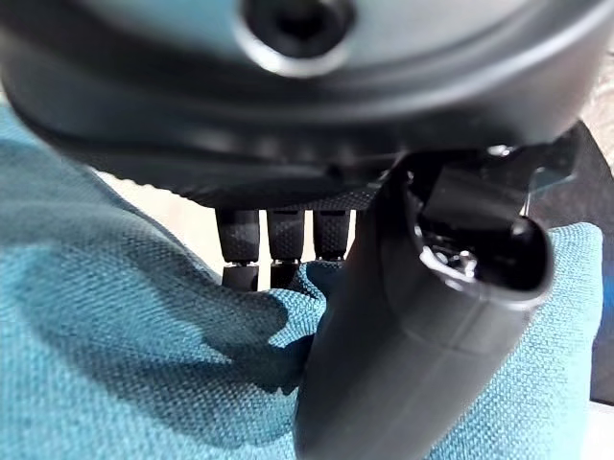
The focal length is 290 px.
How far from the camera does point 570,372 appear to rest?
0.107 m

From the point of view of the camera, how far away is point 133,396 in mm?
80

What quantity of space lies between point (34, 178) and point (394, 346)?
0.540ft

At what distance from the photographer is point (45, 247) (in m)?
0.094

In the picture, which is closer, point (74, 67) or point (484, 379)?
point (74, 67)

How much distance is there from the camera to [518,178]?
0.060m

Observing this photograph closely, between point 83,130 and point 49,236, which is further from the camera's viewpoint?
point 49,236

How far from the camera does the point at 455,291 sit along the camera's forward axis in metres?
0.055

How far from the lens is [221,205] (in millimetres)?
85

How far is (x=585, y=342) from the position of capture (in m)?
0.113

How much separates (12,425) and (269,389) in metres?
0.063

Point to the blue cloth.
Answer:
[126,355]

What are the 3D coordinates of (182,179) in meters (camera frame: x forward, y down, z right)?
(0.066, -0.014, -0.031)

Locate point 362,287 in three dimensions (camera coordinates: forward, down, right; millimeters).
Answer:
(69, 11, 10)

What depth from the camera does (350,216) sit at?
141 millimetres

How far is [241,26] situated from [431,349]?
0.215 feet

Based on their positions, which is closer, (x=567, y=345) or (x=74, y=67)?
(x=74, y=67)
